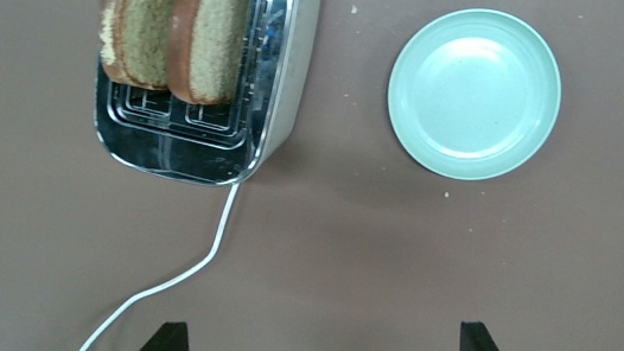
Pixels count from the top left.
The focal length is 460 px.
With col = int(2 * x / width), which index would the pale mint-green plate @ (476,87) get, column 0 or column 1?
Column 1.
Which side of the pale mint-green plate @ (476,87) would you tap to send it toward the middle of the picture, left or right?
Right.
